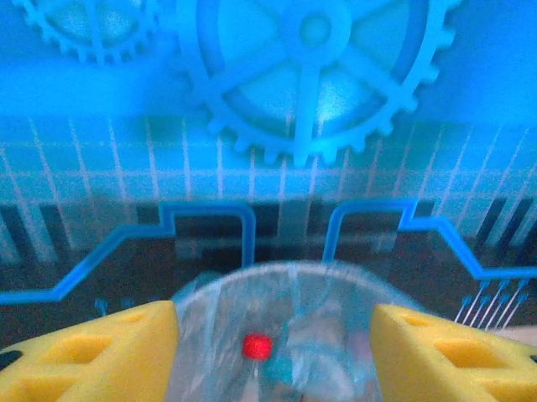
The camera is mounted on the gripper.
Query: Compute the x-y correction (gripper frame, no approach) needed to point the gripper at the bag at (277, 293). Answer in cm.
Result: Right 0.4 cm / down 16.6 cm.
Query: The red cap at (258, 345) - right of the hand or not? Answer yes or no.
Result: No.
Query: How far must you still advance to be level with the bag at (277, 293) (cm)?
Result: 18.9 cm.
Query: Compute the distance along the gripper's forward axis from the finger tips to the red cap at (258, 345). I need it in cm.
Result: 16.1 cm.
